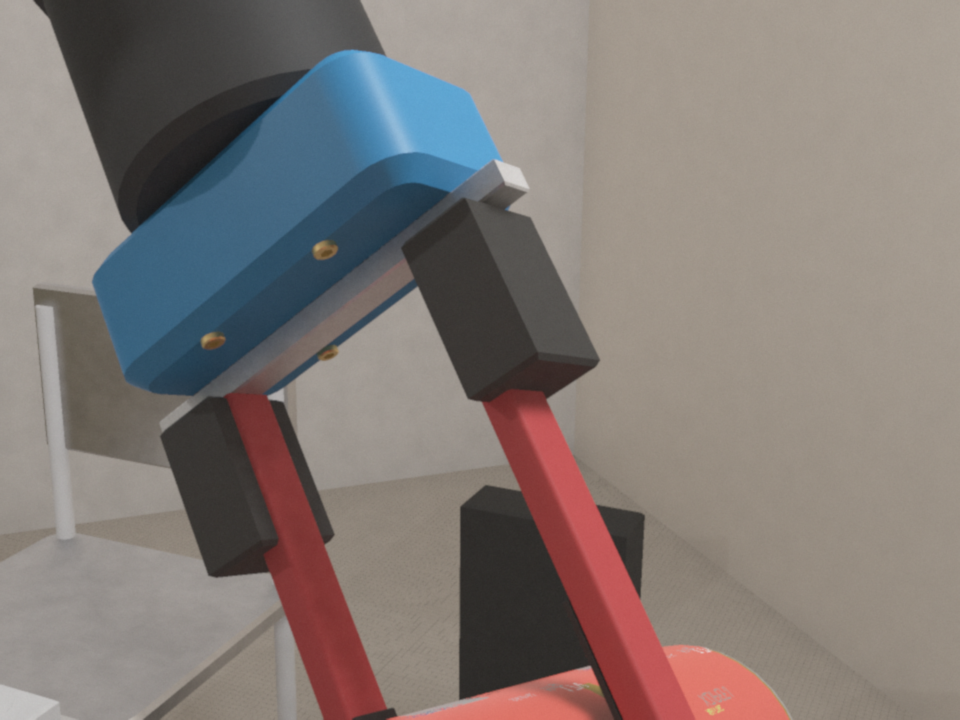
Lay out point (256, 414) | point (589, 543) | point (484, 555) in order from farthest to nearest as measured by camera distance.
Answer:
point (484, 555)
point (256, 414)
point (589, 543)

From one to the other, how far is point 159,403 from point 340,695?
1616 mm

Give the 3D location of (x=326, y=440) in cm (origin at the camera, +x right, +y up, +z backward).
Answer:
(-39.3, -20.6, -329.0)

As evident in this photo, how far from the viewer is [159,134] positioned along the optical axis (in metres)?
0.254

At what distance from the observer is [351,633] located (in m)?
0.265

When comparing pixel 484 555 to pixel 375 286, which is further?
pixel 484 555

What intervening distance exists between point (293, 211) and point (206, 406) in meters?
0.052

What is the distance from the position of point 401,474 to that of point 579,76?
1.130m

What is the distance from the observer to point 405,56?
3.093 m

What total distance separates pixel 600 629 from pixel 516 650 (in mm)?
1387

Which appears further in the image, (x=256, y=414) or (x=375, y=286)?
(x=256, y=414)

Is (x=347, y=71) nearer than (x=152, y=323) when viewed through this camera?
Yes

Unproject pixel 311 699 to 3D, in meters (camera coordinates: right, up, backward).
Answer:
(-0.310, -0.625, -2.369)

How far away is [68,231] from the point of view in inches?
114.57

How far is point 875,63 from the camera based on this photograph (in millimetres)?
2259

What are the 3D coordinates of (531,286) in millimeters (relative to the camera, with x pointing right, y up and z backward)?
(10, 14, -240)

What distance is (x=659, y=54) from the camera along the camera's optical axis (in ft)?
9.647

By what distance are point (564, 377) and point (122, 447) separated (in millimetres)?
1709

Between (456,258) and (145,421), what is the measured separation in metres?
1.666

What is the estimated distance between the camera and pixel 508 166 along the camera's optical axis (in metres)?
0.247

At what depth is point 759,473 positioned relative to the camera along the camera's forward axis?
8.951ft

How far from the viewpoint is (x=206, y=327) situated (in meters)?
0.261

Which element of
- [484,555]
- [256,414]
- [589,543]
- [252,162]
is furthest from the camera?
[484,555]
